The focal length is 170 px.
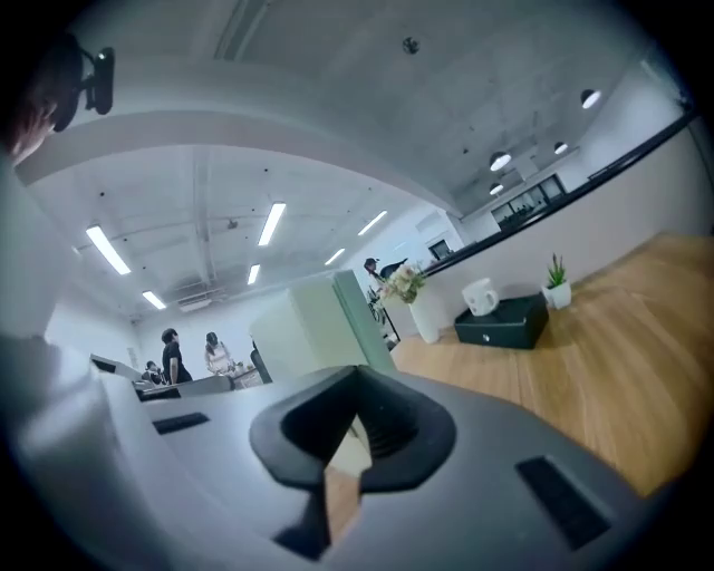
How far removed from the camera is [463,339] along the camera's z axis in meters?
0.471

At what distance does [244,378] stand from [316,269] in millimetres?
4902

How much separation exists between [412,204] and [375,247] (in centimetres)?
194.3

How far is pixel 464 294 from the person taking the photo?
477 mm

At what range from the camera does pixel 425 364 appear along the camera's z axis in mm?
483

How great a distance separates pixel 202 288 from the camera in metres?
4.064

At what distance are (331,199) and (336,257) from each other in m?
2.750

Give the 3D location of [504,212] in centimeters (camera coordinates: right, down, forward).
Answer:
(487.2, -227.6, 423.4)

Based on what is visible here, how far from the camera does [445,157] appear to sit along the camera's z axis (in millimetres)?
3116

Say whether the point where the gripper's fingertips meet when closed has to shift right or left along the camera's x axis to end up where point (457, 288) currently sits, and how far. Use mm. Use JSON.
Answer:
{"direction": "right", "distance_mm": 403}

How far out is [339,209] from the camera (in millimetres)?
4555

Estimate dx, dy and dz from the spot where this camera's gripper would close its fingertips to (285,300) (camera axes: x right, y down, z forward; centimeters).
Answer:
(-7.0, -3.2, 6.5)

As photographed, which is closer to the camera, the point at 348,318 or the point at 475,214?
the point at 348,318

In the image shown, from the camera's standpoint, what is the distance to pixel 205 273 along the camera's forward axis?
12.643 ft

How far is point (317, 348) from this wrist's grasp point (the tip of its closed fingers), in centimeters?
6.7

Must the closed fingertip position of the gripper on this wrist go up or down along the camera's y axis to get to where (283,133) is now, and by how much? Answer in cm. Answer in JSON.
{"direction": "up", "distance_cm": 100.4}

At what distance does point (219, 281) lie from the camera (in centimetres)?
446.1

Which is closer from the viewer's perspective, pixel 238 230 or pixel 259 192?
pixel 259 192

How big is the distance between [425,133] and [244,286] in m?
6.375

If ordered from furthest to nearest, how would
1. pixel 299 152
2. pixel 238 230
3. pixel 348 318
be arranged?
pixel 238 230, pixel 299 152, pixel 348 318

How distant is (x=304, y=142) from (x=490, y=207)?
621.1 centimetres

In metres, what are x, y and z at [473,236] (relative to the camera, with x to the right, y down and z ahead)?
(3.988, -1.522, 4.969)

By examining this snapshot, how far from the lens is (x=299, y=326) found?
164 millimetres

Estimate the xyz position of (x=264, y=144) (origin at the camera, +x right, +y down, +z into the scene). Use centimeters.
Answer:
(-58.9, -87.9, 81.6)

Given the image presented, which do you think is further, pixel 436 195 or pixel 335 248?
pixel 335 248

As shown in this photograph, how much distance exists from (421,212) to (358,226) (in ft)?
6.850

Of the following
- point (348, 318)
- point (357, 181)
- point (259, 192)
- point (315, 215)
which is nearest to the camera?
point (348, 318)
